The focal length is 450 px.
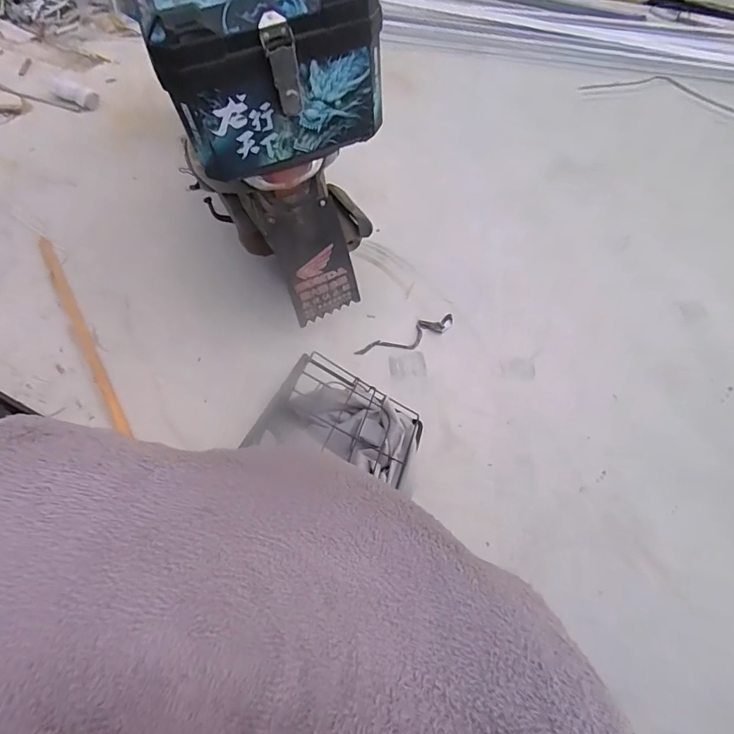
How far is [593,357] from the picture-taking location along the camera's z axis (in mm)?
2030

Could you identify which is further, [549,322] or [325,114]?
[549,322]

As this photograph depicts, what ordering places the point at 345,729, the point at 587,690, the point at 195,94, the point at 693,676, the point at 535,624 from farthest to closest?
the point at 693,676 > the point at 195,94 > the point at 535,624 > the point at 587,690 > the point at 345,729

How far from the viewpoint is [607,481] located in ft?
5.417

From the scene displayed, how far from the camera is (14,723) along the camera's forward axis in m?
0.238

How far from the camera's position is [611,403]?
1.851 metres

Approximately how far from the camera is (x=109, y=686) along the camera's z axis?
0.850 feet

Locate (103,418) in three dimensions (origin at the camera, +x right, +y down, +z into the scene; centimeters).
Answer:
(-84.3, 16.6, 144.0)

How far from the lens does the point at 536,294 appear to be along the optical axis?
7.341 feet

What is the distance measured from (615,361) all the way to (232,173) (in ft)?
5.949

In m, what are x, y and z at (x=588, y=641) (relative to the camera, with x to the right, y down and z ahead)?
(0.728, 0.902, 1.478)

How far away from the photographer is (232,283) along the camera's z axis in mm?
1758

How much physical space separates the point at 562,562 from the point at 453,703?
4.640ft

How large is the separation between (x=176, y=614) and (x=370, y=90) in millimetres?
946

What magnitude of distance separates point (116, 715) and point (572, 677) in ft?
1.041

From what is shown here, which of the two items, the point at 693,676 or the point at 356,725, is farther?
the point at 693,676

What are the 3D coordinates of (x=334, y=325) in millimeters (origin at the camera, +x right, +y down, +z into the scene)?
(-129, -163, 1774)

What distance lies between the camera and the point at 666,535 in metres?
1.625

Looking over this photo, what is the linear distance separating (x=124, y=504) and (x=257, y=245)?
1.382 m

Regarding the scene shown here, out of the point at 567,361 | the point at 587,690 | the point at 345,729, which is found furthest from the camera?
the point at 567,361

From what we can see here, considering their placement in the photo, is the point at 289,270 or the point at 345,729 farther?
the point at 289,270

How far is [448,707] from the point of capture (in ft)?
1.024

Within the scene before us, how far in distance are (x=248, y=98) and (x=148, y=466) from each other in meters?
0.735
